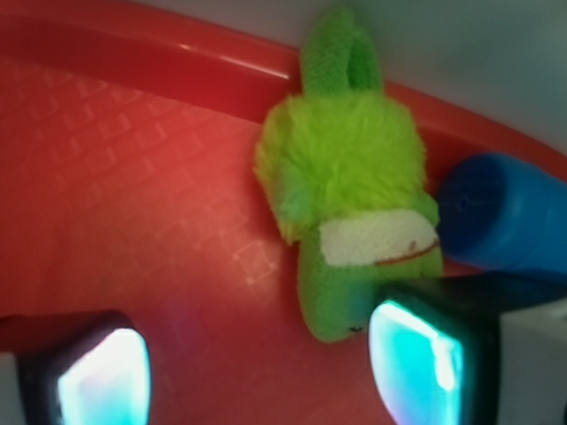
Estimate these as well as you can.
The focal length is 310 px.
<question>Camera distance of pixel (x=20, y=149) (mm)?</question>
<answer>82 millimeters.</answer>
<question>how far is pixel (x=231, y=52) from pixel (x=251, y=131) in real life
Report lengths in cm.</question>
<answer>Estimated: 2.4 centimeters.</answer>
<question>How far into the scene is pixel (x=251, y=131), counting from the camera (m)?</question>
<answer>I'd say 0.097 meters.</answer>
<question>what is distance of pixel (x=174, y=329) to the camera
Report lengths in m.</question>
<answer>Close to 0.082 meters.</answer>
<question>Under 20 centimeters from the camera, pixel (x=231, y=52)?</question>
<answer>Yes.</answer>
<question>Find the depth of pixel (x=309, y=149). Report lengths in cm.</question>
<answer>Approximately 6.8 centimeters.</answer>
